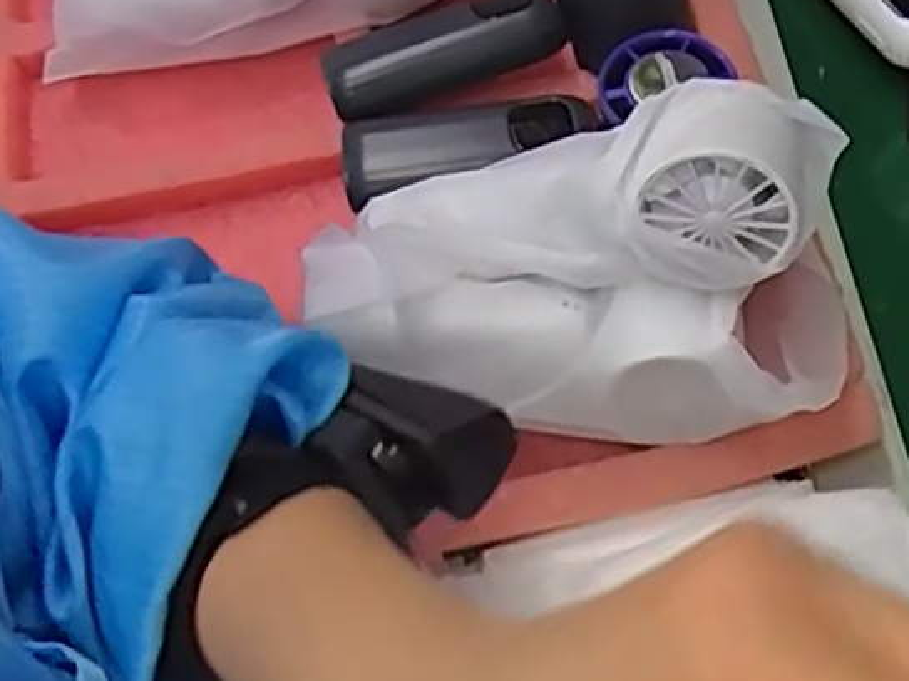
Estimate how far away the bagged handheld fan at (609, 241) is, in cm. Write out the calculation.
Endpoints: (304, 309), (847, 309)
Physical span ≈ 18.3 cm
Apparent span = 847 − 304 = 543 px
Focal length ≈ 1080 px
Depth = focal length × physical span ÷ apparent span = 1080 × 18.3 ÷ 543 = 36.4 cm
